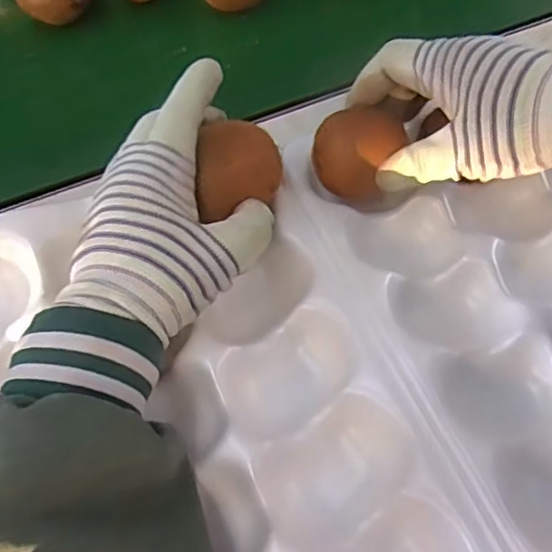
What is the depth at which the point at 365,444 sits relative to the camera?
0.905 feet

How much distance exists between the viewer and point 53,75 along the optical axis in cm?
50.2

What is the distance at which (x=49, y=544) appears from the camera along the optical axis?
0.21m

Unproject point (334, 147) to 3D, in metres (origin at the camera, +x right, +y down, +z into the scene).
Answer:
(0.033, -0.072, 0.347)

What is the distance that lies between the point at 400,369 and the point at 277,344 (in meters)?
0.06

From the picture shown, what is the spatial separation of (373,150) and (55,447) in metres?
0.22

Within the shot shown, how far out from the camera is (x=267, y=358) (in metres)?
0.31

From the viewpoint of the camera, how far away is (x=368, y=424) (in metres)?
0.28

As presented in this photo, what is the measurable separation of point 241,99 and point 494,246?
0.762ft

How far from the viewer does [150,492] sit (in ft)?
0.78

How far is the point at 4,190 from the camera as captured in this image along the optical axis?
65.8 cm

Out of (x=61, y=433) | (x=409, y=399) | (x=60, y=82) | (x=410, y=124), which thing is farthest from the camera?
(x=60, y=82)

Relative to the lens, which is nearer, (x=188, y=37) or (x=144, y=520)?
(x=144, y=520)

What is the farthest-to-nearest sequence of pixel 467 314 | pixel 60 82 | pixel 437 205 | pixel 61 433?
pixel 60 82 > pixel 437 205 > pixel 467 314 > pixel 61 433

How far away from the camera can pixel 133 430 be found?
0.24m

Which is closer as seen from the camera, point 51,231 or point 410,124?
point 51,231

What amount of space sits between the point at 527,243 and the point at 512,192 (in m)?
0.04

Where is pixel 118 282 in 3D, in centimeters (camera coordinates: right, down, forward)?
(-7.0, 0.3, 27.8)

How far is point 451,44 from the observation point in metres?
0.31

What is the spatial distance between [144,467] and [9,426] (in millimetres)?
50

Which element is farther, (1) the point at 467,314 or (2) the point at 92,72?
(2) the point at 92,72

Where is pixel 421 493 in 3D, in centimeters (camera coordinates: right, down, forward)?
(6.1, 9.1, 25.2)

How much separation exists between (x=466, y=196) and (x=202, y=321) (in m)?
0.18
